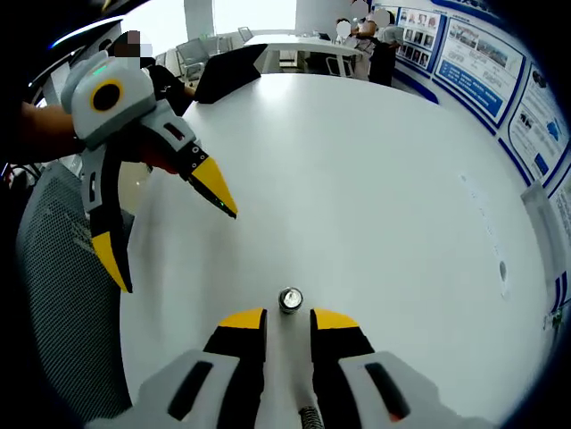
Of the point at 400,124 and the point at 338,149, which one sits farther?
the point at 400,124

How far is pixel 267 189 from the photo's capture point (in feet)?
0.72

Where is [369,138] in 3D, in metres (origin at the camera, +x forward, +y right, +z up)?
(0.287, 0.142, 0.146)

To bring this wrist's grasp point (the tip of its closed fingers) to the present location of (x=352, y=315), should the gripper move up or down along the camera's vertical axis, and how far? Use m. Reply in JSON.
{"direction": "down", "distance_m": 0.025}

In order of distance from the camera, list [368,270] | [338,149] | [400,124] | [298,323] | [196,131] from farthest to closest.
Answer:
1. [400,124]
2. [196,131]
3. [338,149]
4. [368,270]
5. [298,323]

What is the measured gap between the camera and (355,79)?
486 millimetres

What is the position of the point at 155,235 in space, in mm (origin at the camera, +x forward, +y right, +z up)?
(183, -158, -17)

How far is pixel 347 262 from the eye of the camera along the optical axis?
0.18 meters

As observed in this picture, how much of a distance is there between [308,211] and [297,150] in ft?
0.34

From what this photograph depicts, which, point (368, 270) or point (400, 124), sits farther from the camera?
point (400, 124)

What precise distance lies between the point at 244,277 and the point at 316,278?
0.218 feet

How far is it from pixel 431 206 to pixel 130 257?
40.9 centimetres

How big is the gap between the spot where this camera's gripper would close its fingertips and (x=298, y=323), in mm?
35

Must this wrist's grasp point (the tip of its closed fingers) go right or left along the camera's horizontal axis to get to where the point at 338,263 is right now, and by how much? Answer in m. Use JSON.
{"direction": "right", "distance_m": 0.044}

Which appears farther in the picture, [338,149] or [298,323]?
[338,149]

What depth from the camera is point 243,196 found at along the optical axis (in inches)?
8.38

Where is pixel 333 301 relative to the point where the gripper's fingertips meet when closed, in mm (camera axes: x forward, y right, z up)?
(32, 36, -11)

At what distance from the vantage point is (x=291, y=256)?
178 mm

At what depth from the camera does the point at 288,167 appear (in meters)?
0.24

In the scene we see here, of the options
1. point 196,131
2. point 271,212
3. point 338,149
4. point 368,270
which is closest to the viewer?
point 368,270

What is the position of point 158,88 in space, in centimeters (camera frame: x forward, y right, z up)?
(51.2, -56.6, 57.2)

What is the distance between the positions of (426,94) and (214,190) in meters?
2.90

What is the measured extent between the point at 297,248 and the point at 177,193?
0.554ft

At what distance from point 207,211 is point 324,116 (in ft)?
0.89

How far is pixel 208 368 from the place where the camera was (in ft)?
0.15

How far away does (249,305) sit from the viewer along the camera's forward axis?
6.06 inches

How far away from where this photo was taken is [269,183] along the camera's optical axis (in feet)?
0.73
